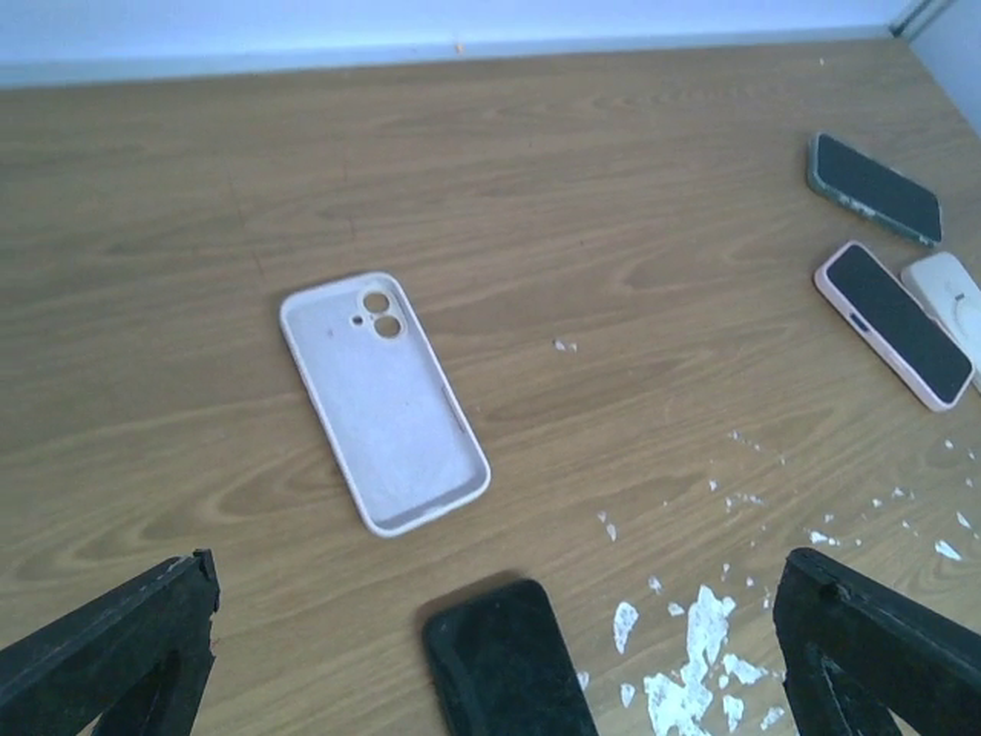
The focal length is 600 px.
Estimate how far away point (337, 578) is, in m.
0.309
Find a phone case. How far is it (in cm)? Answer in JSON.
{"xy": [406, 448], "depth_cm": 34.2}
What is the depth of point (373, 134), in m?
0.430
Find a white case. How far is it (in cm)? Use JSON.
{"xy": [938, 279], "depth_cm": 53.9}
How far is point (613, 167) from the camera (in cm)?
48.8
